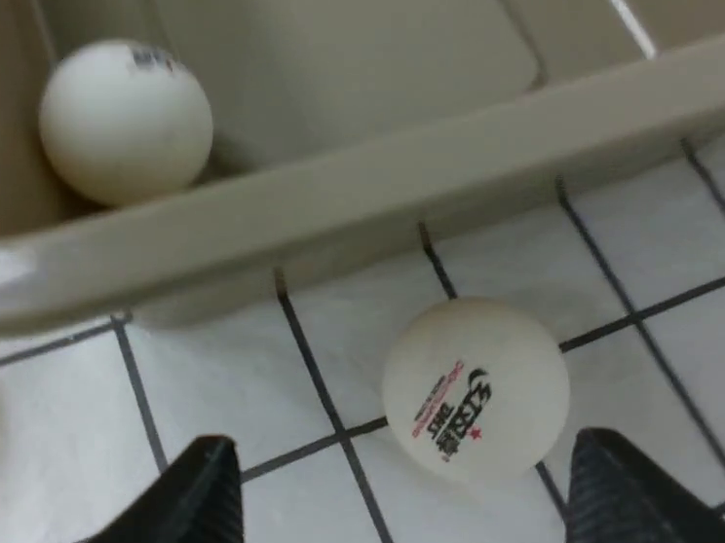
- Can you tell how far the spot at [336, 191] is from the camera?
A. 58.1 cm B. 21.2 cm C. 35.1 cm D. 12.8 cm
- D
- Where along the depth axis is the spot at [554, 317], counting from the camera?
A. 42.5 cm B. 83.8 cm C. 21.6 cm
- C
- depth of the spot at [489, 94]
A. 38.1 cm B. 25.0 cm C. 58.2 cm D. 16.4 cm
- B
